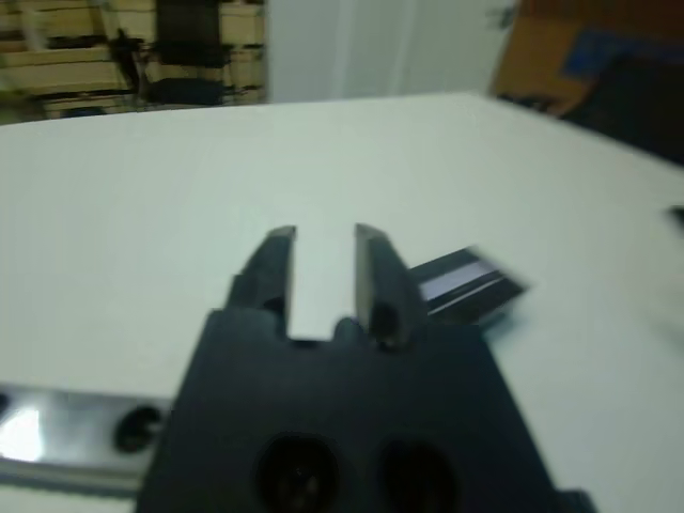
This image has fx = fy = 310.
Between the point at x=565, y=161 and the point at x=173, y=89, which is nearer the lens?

The point at x=565, y=161

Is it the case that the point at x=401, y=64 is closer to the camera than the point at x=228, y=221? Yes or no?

No

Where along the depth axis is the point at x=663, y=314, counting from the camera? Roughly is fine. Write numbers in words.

Twenty-five centimetres

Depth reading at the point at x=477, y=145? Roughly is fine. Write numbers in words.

Fifty-four centimetres

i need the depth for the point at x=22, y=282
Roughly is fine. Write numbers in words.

Twenty-one centimetres

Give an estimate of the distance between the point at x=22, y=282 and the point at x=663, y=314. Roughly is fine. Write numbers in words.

Forty-nine centimetres

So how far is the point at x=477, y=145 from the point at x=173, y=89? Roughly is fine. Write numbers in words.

Two hundred four centimetres

